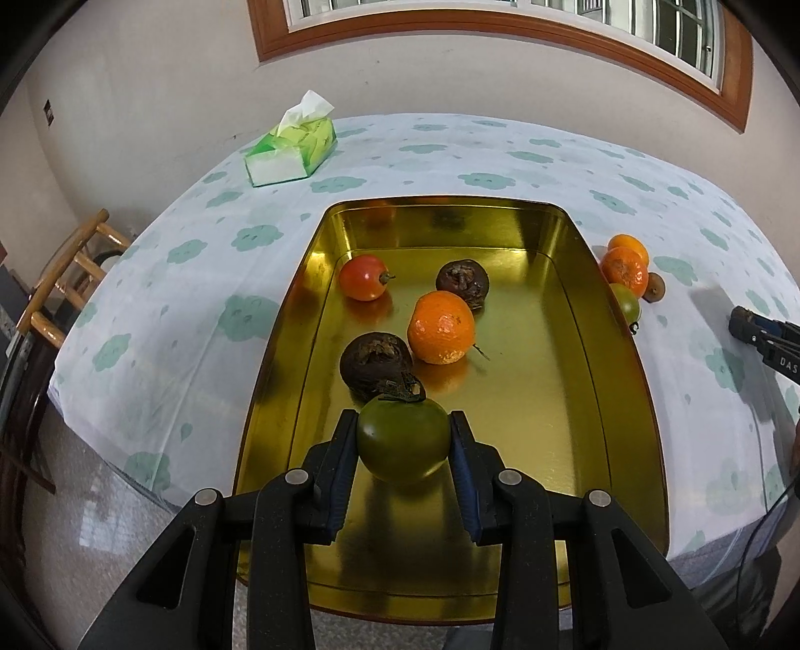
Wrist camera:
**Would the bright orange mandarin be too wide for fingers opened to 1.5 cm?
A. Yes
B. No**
A

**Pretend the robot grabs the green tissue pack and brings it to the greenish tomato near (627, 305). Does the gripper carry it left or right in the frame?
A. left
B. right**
B

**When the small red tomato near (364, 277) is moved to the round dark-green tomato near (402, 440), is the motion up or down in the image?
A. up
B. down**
B

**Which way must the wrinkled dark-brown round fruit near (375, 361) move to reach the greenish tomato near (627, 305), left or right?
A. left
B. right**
B

